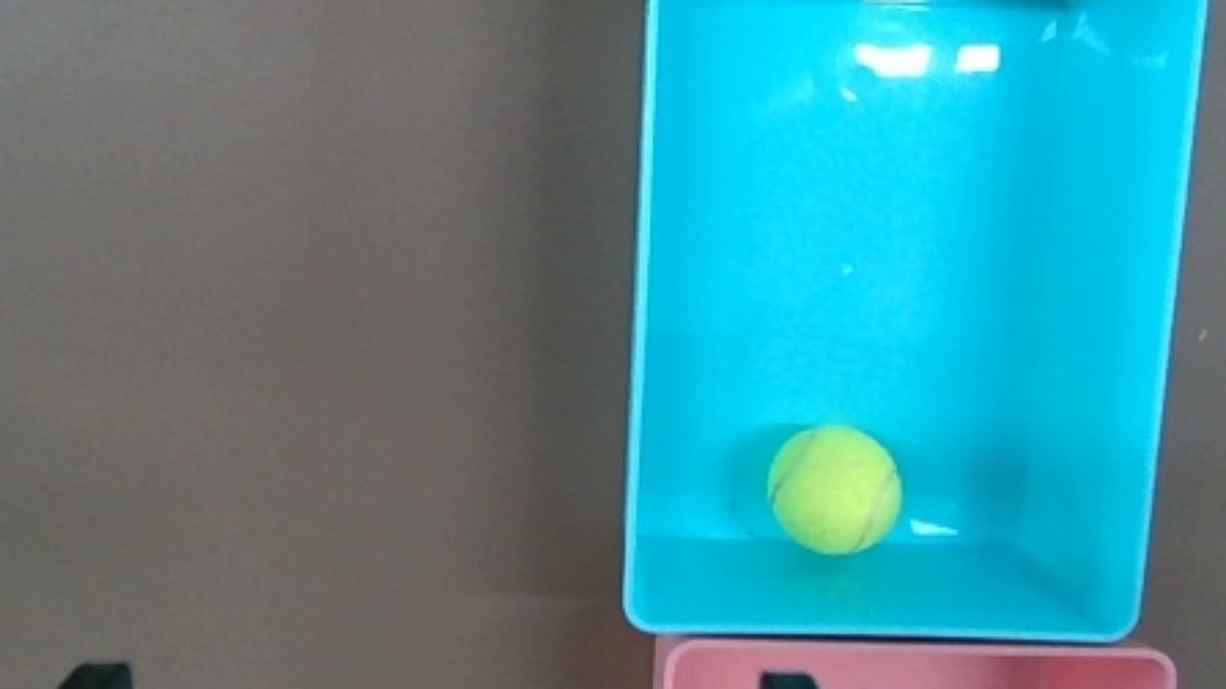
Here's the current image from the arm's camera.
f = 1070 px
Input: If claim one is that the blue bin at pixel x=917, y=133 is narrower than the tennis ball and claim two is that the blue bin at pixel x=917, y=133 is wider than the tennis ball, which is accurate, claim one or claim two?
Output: Claim two.
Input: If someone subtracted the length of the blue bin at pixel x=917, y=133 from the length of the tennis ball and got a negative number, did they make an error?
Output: No.
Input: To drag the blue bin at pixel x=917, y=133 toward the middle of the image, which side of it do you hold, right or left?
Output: Left.
